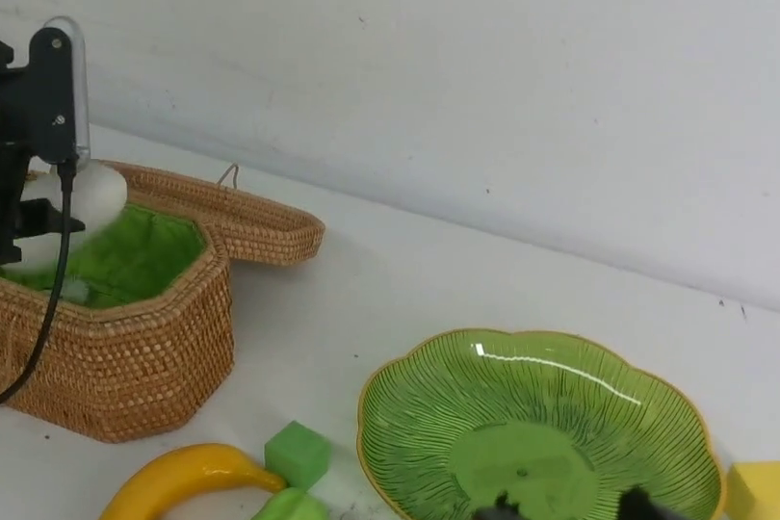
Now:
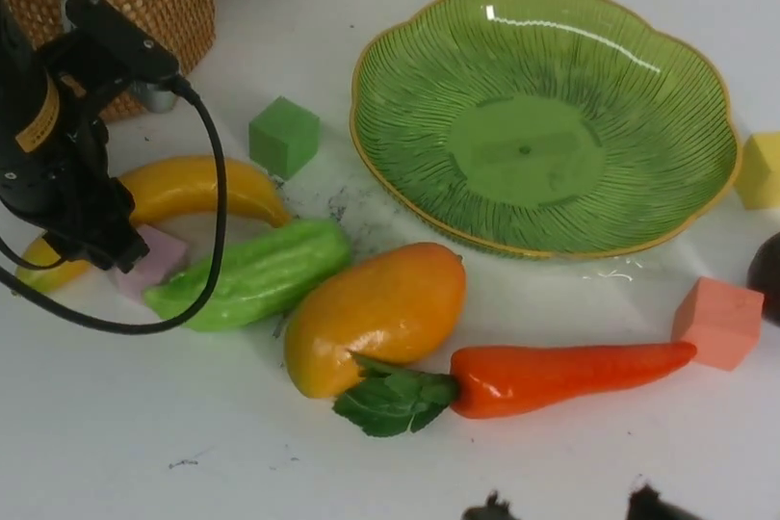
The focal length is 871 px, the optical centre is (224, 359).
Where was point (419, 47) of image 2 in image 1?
[417, 378]
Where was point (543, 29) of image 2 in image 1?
[529, 363]
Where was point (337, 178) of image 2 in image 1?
[347, 495]
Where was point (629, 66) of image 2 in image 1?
[611, 398]
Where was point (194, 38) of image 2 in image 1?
[214, 367]
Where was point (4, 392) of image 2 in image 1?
out of view
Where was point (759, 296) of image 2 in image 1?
out of view
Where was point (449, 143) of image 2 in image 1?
[450, 464]
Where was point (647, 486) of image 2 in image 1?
out of view
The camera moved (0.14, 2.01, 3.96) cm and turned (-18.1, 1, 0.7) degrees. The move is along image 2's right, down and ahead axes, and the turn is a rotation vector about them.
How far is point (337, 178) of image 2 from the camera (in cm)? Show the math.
In image 1: (347, 495)
Lens distortion: small
With the camera's turn undone = (347, 495) rotated by (18.1, -1, -0.7) degrees = (332, 216)
Disparity in y = 216 − 178 = 38 px
Pixels from centre = 216 − 359 = -143 px
Depth = (focal length × move down − pixels from centre × move ahead) ÷ disparity = (871 × 2.01 − (-143) × 3.96) ÷ 38 = (1750.71 − (-566.28)) ÷ 38 = 2316.99 ÷ 38 = 61.0 cm
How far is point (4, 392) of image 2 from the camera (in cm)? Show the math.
In image 1: out of view, so can't triangulate
Depth ≈ 53.0 cm
